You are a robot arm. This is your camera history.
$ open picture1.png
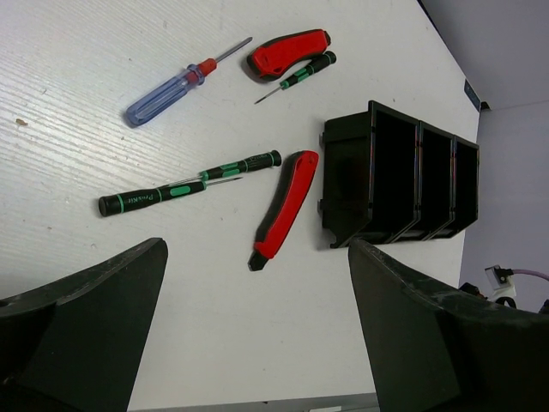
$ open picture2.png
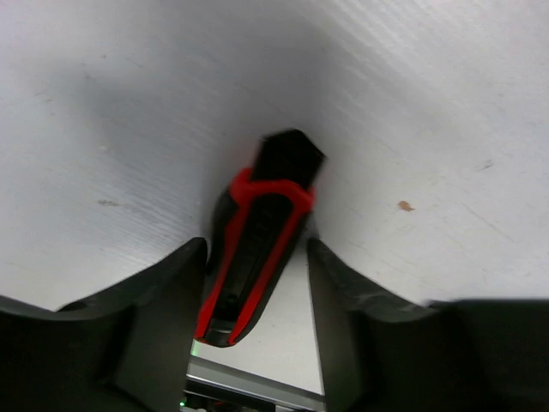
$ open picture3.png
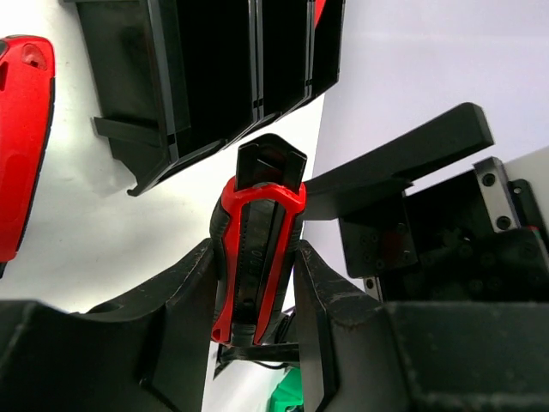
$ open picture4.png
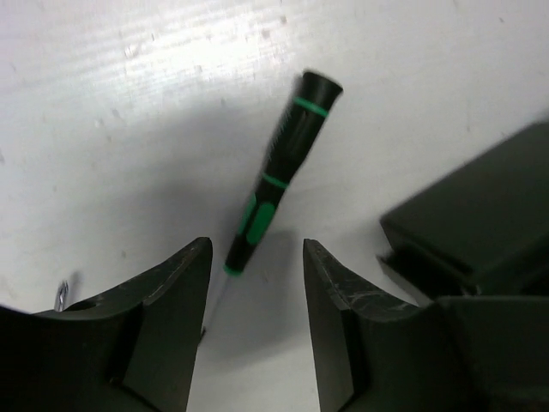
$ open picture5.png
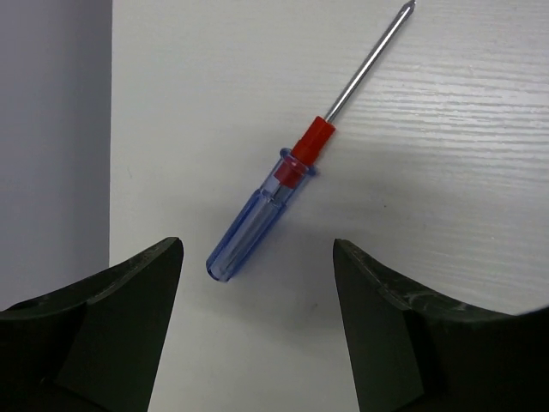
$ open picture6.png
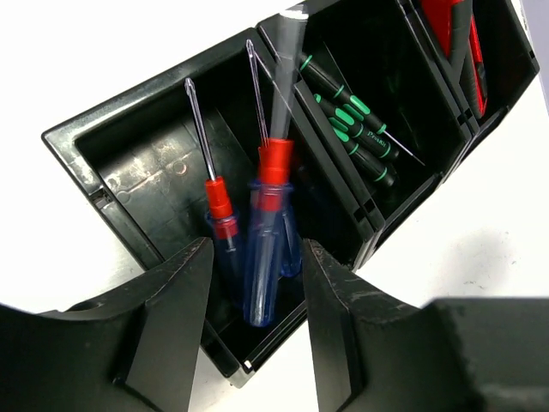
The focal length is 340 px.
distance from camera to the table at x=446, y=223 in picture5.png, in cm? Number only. 18.0
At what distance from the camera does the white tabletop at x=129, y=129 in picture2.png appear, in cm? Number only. 11.4
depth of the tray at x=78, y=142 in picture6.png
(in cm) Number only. 14.4
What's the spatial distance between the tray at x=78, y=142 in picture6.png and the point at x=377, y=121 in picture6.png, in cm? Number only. 22.4
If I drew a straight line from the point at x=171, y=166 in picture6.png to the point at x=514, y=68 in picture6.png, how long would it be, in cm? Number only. 31.5
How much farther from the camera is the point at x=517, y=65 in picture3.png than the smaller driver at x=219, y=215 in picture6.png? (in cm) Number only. 39.3
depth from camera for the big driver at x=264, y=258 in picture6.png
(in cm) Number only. 20.5
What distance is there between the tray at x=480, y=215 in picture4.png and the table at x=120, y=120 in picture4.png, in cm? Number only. 15.3
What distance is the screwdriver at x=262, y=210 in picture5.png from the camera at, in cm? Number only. 20.0
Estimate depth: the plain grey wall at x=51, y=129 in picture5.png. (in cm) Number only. 23.6
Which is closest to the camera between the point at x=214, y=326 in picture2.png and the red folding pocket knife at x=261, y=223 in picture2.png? red folding pocket knife at x=261, y=223 in picture2.png
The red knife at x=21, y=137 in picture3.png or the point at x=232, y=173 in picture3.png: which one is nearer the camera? red knife at x=21, y=137 in picture3.png
